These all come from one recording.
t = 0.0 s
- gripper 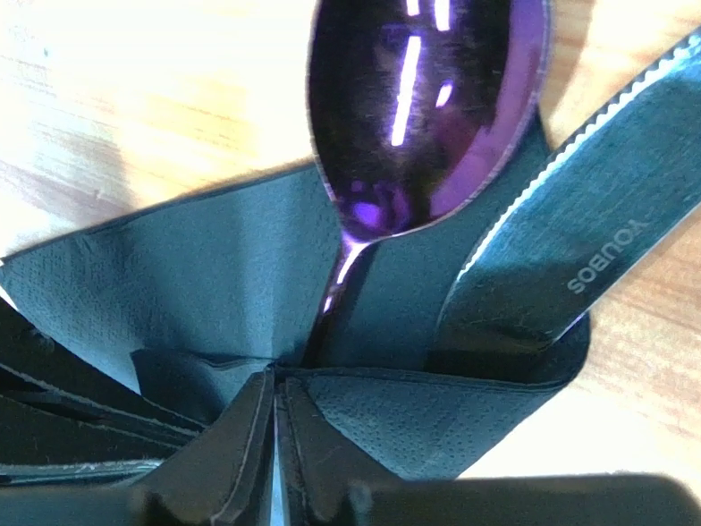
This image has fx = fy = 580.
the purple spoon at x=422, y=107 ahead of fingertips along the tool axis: 0.2 inches
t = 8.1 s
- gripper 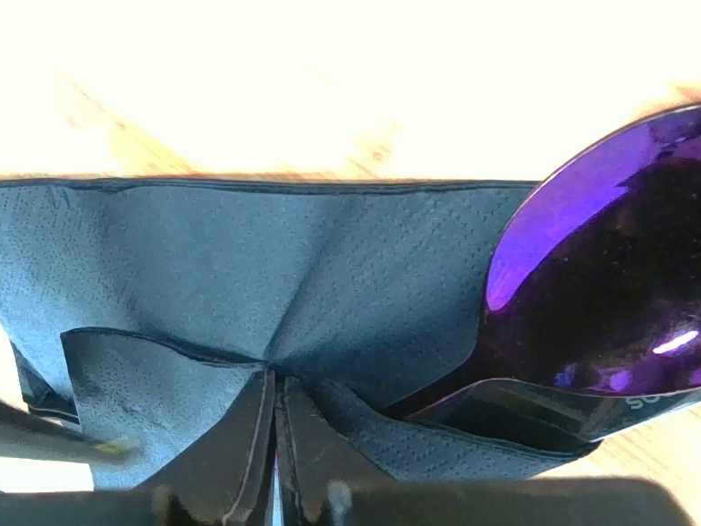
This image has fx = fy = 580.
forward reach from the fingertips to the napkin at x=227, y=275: 0.6 inches
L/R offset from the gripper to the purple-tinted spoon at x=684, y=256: 2.3 inches to the right
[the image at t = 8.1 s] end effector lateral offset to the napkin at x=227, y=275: 0.5 inches to the left
